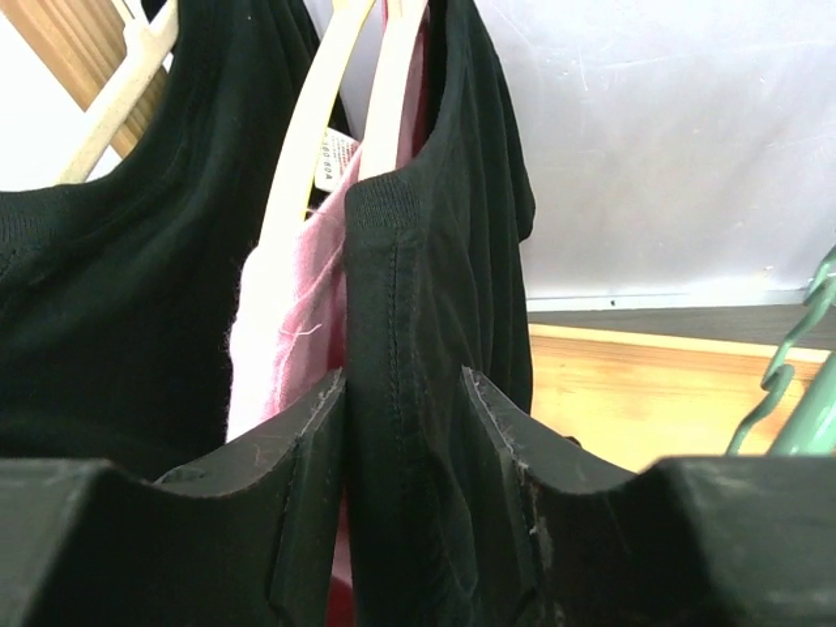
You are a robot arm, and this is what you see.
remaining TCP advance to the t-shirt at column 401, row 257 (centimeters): 1.6
